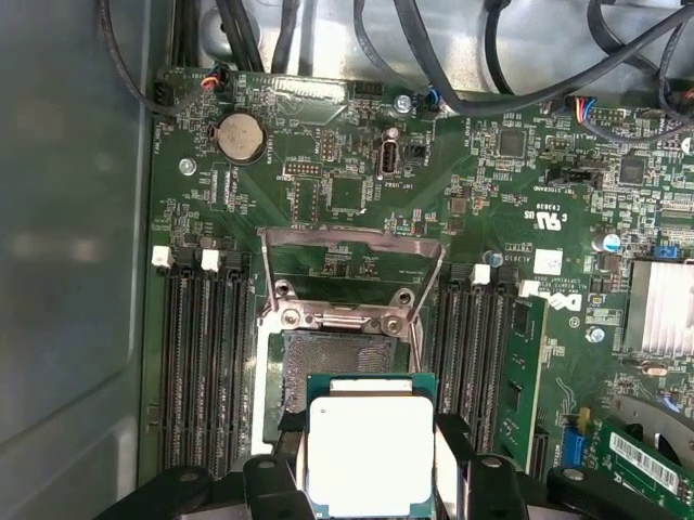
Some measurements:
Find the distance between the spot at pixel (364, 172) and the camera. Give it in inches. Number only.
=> 7.7
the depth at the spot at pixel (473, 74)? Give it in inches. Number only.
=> 8.2
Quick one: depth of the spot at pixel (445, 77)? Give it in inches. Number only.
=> 6.3
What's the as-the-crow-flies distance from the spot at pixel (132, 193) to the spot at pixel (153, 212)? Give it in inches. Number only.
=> 0.5
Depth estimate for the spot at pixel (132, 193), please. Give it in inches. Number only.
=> 7.3
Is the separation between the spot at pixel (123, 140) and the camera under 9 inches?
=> Yep.
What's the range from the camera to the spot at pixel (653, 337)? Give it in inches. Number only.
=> 7.6
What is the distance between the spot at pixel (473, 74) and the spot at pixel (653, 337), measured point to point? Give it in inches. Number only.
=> 5.9
